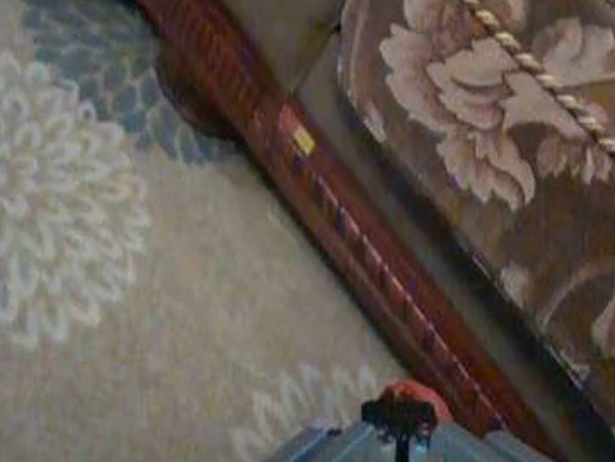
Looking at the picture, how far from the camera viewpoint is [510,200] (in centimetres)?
52.5

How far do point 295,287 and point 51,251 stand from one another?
30.7 centimetres

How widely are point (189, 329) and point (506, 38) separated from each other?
0.428 meters

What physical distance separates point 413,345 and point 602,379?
25.2 cm

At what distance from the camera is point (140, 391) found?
1.985 ft

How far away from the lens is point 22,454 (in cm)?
52.0

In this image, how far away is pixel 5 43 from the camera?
0.743 metres

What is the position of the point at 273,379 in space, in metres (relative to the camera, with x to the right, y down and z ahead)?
(-0.040, 0.137, 0.696)

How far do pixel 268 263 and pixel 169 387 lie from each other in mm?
214

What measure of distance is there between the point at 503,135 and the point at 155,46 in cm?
58.1

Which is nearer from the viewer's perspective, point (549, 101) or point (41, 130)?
point (549, 101)

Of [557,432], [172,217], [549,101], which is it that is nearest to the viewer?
[549,101]

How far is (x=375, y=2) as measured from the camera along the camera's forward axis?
56.0 cm

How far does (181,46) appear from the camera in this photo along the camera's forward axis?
0.784 metres

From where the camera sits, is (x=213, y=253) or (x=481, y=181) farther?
(x=213, y=253)

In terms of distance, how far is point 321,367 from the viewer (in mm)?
739

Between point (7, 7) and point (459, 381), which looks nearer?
point (459, 381)

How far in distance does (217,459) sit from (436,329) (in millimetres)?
290

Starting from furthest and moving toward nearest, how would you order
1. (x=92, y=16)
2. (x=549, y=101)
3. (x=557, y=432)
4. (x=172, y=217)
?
(x=92, y=16), (x=172, y=217), (x=557, y=432), (x=549, y=101)

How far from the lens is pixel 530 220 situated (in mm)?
520

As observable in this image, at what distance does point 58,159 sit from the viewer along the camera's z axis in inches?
27.42

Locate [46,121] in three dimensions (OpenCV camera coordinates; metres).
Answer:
(-0.315, -0.100, 0.716)

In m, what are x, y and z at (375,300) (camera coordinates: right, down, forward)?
(0.092, 0.069, 0.735)
